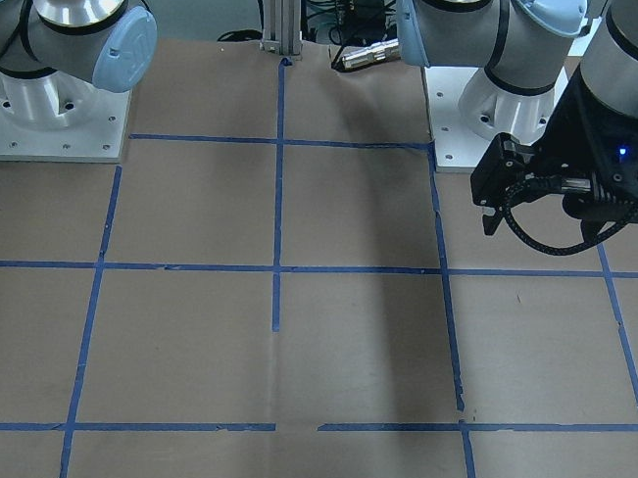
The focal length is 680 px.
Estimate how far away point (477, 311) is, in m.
0.950
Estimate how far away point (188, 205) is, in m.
1.020
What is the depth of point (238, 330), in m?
0.918
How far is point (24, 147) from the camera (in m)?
1.041
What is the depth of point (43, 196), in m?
1.014
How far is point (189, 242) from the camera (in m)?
0.987
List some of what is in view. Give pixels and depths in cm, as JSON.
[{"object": "silver cylindrical connector", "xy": [381, 52], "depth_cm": 117.0}]
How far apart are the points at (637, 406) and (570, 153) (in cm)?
51.2
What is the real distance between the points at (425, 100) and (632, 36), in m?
0.762
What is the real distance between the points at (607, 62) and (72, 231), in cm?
78.0
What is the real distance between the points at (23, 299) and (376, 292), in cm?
48.3
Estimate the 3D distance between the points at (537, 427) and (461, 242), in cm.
29.8
